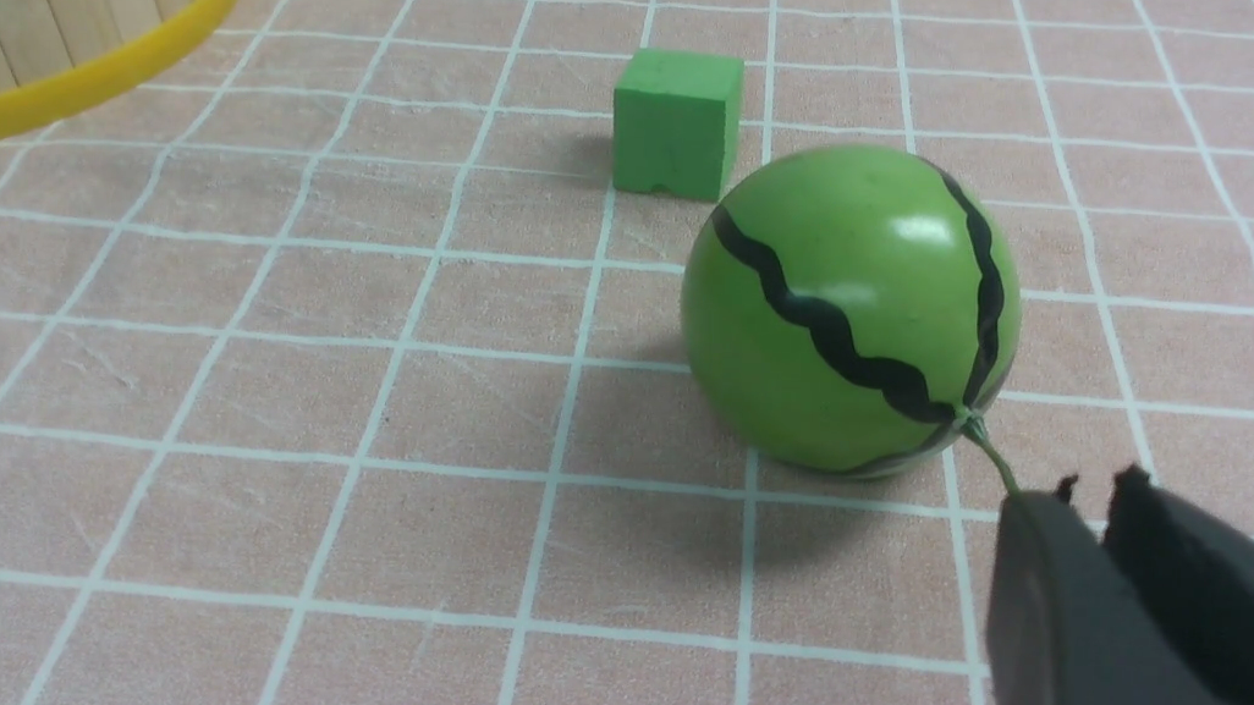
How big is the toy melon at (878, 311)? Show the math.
True size ≈ 7.4 cm
Opposite edges: (681, 302), (1020, 318)
Size in the image = √((1020 − 681)² + (318 − 302)²) = 339 px
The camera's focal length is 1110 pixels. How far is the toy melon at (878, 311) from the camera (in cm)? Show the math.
Depth = focal length × true size / size in the image = 1110 × 7.4 / 339 = 24.2 cm
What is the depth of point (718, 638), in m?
0.24
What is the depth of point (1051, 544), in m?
0.10
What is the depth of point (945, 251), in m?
0.23
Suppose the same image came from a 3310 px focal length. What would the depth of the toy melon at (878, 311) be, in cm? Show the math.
Depth = focal length × true size / size in the image = 3310 × 7.4 / 339 = 72.3 cm
